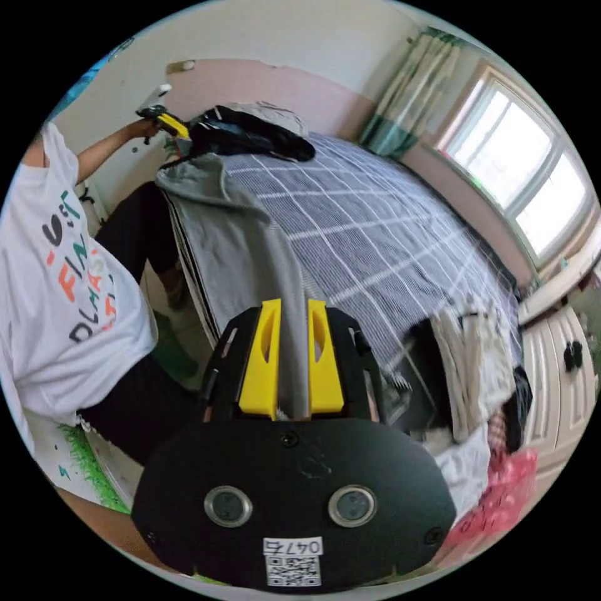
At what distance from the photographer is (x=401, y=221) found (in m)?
0.58

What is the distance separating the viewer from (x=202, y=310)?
256mm

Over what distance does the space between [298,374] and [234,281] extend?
178mm

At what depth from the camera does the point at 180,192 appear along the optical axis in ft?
1.02

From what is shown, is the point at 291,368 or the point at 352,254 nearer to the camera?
the point at 291,368

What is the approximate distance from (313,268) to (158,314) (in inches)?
25.50

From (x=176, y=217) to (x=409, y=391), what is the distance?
0.60m

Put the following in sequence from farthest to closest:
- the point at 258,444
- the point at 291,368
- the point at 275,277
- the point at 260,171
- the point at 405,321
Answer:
the point at 260,171 > the point at 405,321 > the point at 275,277 > the point at 291,368 > the point at 258,444

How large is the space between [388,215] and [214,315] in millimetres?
655

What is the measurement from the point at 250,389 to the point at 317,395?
0.088 ft

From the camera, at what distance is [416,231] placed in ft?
1.93

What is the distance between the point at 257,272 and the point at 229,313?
0.278ft

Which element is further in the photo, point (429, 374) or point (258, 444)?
point (429, 374)

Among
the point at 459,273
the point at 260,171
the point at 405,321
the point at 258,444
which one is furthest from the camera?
the point at 459,273

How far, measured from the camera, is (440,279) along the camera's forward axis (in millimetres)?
473

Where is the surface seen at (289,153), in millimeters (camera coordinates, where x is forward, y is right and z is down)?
(539, -50, -590)

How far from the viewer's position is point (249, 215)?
1.096ft

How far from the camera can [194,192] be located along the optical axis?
32.4 centimetres

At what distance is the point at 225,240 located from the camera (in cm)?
29.9

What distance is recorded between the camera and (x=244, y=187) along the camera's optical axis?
39.5cm

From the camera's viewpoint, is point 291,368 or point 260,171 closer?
point 291,368

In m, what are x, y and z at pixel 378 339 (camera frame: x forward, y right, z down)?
(0.314, 0.146, 0.067)

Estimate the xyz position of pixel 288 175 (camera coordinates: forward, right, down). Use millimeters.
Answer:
(486, -46, -422)
